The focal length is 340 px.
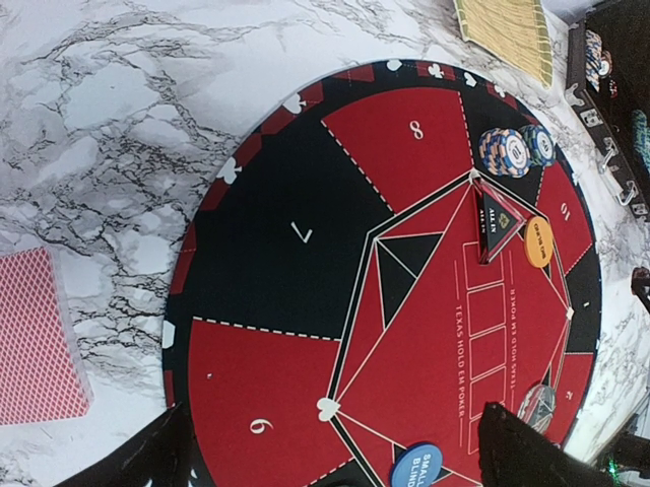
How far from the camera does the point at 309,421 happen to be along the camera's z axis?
0.637 feet

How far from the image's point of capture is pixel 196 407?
16.9 centimetres

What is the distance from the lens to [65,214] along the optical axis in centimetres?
14.7

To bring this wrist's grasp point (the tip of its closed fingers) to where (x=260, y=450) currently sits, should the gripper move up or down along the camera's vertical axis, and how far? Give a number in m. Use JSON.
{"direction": "down", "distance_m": 0.069}

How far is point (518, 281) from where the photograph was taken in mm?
272

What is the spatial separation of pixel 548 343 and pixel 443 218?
0.191 metres

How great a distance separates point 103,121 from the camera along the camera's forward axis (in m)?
0.155

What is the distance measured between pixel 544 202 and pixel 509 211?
7.5 centimetres

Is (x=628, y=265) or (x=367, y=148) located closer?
(x=367, y=148)

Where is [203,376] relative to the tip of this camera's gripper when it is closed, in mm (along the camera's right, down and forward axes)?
(-71, 17, 79)

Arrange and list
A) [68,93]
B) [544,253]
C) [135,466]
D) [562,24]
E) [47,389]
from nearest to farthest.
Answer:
1. [135,466]
2. [47,389]
3. [68,93]
4. [544,253]
5. [562,24]

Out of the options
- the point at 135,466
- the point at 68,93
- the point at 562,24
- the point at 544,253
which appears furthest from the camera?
the point at 562,24

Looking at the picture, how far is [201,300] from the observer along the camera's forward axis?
17.4 centimetres

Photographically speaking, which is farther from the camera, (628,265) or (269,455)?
(628,265)

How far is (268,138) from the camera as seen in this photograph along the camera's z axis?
0.192m

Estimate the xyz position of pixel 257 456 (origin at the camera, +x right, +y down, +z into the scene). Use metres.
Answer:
(-0.045, 0.125, 0.180)

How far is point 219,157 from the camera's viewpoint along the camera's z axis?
7.17 inches

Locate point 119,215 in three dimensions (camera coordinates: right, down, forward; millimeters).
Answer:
(-114, -19, 160)

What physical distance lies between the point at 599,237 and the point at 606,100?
0.733 feet

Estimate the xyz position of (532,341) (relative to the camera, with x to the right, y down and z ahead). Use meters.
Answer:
(0.192, 0.087, 0.281)

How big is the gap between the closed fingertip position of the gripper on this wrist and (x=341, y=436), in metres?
0.129

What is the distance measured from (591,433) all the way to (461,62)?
52.7 centimetres

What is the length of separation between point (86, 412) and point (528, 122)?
422mm

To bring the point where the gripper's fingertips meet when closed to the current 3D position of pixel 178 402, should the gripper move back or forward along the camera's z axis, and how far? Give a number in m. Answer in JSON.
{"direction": "forward", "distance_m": 0.072}

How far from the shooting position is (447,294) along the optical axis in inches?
9.38

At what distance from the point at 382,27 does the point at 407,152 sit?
0.359 ft

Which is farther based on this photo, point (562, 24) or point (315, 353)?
point (562, 24)
